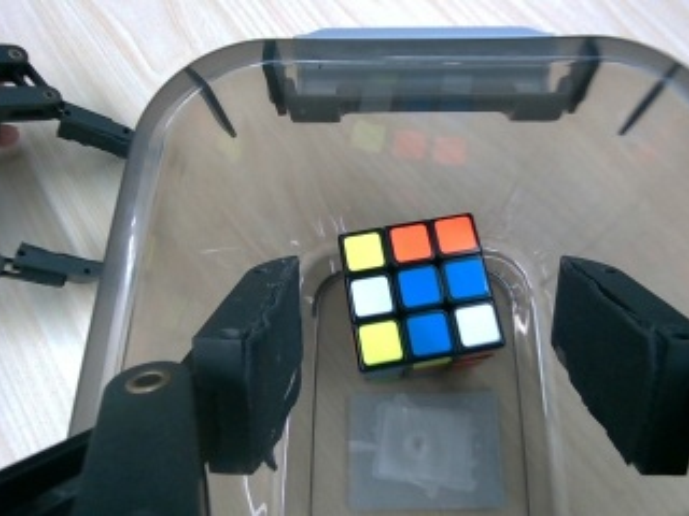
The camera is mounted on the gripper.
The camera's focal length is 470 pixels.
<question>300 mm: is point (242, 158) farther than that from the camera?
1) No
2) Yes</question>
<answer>1)</answer>
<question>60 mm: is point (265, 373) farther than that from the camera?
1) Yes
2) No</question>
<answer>1)</answer>
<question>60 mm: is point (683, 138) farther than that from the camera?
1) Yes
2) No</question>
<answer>1)</answer>
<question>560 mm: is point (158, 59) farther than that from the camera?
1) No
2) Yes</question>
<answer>1)</answer>
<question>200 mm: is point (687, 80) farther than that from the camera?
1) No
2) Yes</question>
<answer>1)</answer>
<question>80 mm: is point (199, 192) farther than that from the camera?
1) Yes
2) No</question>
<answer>1)</answer>
